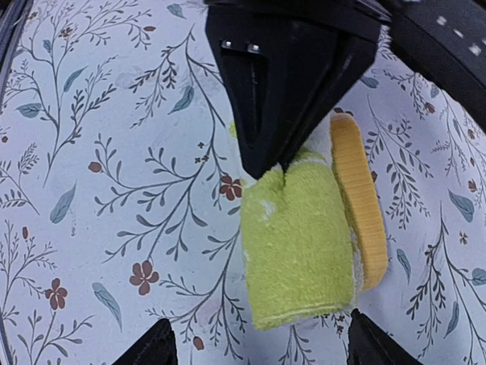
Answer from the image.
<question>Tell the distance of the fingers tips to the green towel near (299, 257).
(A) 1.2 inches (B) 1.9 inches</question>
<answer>A</answer>
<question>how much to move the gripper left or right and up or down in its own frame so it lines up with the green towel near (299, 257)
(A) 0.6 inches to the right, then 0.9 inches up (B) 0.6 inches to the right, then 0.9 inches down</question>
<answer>A</answer>
